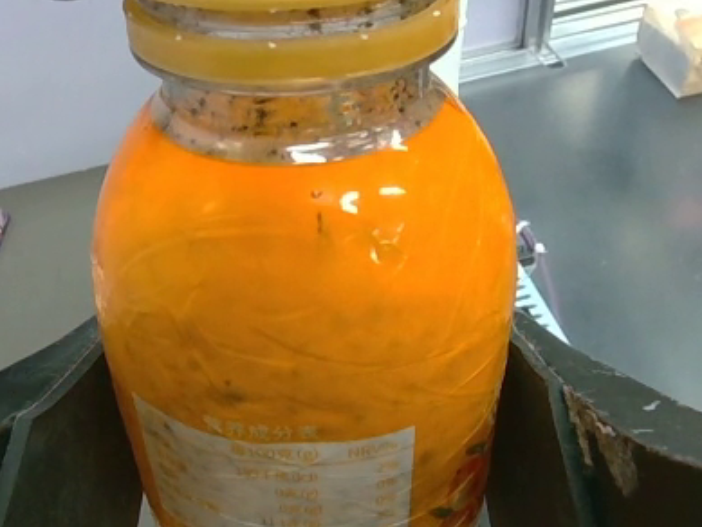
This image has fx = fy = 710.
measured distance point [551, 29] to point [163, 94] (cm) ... 88
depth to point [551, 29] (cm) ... 87
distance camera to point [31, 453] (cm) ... 8
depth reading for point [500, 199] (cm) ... 9
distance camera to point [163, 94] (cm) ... 8
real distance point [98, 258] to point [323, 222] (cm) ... 3
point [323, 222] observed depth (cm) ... 8
